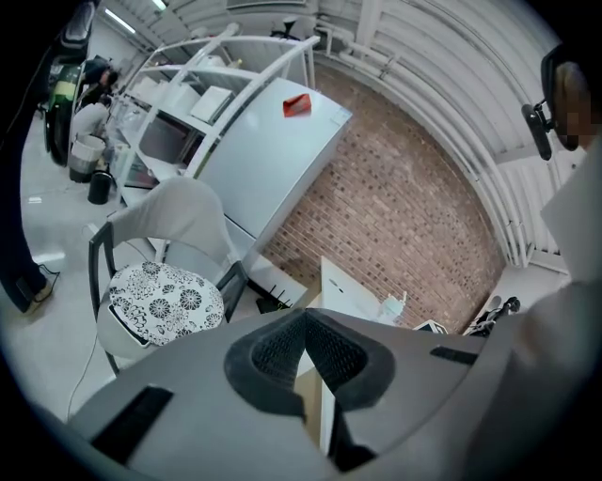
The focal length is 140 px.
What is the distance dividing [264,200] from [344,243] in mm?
877

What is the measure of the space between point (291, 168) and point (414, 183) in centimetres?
128.8

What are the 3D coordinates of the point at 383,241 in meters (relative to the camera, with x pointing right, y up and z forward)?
(0.769, -0.032, 1.273)

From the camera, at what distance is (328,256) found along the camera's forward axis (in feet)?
4.367

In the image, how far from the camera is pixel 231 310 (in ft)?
1.629

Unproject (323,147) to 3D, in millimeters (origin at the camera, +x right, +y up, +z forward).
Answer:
(97, 455, 633)

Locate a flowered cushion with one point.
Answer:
[165, 302]

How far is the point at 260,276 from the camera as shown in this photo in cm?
138.0

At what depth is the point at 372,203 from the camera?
1.232 meters

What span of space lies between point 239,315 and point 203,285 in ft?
2.141

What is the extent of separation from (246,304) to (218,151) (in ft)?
3.942

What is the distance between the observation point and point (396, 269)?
129.8 cm

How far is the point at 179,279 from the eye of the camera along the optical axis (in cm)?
45.8

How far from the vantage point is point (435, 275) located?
1272 millimetres

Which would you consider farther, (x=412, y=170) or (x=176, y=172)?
(x=412, y=170)

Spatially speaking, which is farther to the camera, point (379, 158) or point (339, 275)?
point (379, 158)

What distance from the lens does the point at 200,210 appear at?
528mm

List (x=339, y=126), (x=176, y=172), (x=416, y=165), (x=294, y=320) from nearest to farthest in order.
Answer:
(x=294, y=320) < (x=339, y=126) < (x=176, y=172) < (x=416, y=165)
